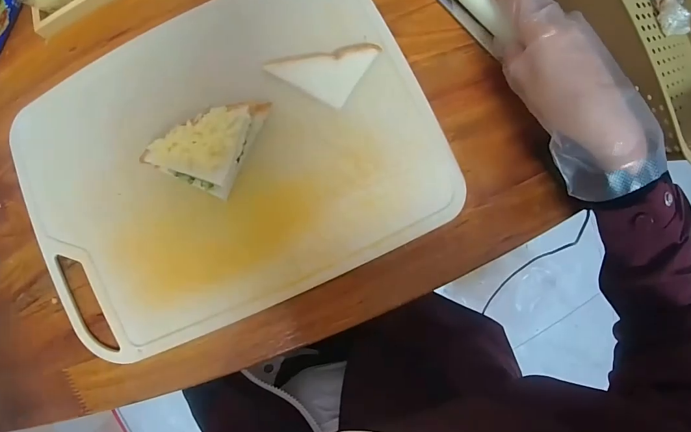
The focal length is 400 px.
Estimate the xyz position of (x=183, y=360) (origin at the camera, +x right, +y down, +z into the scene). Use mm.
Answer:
(-125, 115, 281)

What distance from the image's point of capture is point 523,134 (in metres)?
0.31

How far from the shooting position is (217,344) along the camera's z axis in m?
0.28

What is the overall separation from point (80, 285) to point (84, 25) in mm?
226

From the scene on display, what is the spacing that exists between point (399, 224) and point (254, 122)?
12.7 cm

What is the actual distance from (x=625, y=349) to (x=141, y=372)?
40.5 centimetres

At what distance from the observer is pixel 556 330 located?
1094 mm

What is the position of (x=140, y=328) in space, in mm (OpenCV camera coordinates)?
(-158, 89, 275)

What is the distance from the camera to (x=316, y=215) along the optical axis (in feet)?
0.94

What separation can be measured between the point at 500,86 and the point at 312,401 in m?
0.33

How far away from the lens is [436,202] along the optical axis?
296 mm

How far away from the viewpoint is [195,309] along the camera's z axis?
28.0 centimetres

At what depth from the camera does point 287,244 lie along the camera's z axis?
11.19 inches

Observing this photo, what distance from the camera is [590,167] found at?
234 mm

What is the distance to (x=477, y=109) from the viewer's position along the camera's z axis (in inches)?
11.92

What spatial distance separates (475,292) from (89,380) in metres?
0.79

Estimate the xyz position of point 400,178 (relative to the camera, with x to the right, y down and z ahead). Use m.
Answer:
(0.040, -0.027, 0.291)

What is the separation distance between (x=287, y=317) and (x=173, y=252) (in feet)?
0.32
